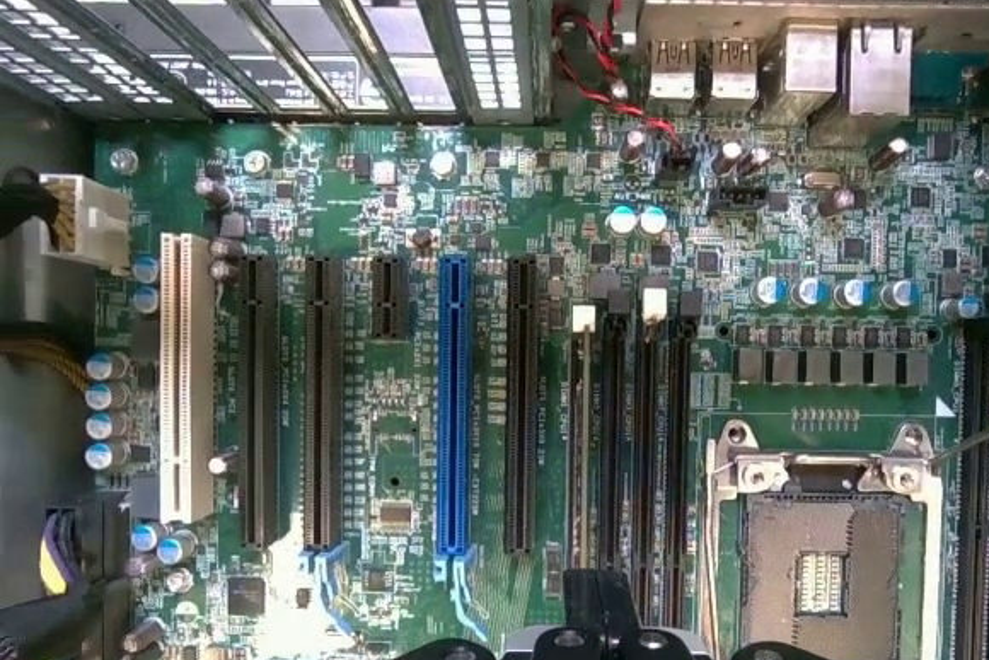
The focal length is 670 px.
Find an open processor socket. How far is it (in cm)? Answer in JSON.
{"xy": [819, 553], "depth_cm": 21.0}
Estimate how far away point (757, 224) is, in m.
0.21
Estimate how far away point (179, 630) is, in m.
0.21
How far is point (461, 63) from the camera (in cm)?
16.7
